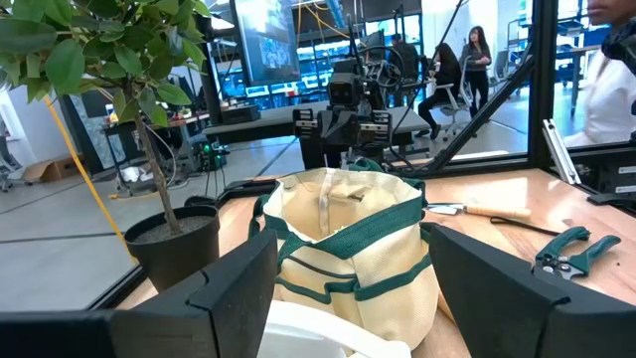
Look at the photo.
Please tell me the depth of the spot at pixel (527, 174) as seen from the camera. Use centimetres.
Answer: ~69.3 centimeters.
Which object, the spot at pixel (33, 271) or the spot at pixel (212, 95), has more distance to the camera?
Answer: The spot at pixel (33, 271).
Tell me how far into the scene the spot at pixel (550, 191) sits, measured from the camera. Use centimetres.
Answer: ~59.1 centimeters.
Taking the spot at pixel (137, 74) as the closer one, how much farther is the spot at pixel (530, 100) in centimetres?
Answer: ~40.3 centimeters.
